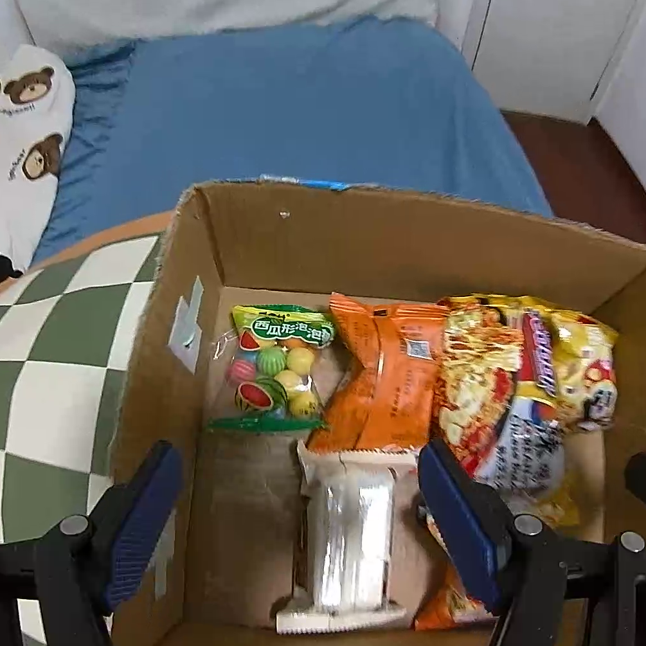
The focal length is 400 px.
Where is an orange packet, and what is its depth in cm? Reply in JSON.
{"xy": [385, 378], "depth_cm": 22.3}
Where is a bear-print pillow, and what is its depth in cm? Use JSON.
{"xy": [0, 173], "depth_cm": 72.2}
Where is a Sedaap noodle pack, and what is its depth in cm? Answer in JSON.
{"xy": [494, 391], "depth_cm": 22.1}
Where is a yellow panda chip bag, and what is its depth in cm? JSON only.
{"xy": [585, 366], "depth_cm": 22.3}
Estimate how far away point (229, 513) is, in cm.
22.5
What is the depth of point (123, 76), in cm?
93.1
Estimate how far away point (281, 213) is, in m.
0.21
